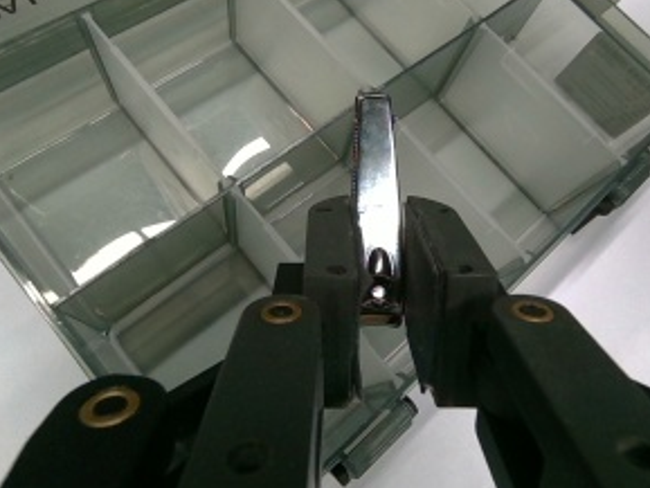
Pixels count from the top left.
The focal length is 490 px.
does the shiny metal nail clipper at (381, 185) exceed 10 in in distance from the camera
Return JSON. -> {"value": false}
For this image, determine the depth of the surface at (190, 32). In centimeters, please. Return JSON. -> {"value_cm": 16.9}
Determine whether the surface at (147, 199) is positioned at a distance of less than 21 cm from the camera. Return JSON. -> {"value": true}
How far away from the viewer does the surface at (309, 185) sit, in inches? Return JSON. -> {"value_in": 6.6}
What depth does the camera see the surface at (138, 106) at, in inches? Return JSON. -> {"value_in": 5.8}
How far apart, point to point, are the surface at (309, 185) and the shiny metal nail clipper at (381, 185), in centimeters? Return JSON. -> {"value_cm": 7.0}
